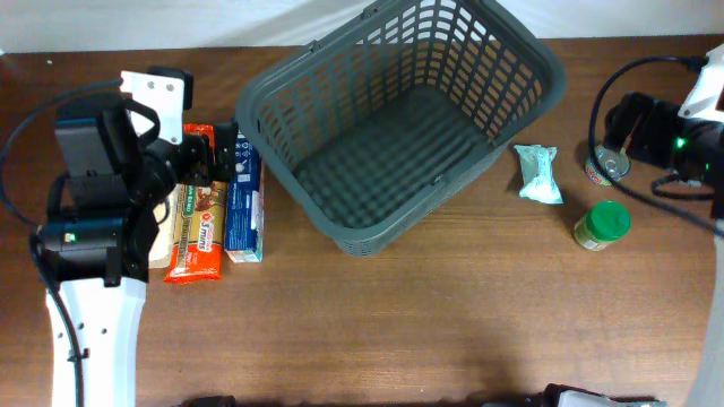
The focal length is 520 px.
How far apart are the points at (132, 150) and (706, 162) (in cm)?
50.5
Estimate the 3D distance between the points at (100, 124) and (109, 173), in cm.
4.3
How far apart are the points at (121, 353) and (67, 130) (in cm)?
18.9
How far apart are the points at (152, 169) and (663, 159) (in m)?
0.531
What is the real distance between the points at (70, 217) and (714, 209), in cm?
53.3
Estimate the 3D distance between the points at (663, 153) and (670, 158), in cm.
1.5
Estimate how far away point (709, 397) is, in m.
0.393
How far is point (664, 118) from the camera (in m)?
0.540
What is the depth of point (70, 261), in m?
0.417
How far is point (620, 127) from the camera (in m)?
0.567
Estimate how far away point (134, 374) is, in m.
0.436
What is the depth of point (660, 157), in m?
0.551
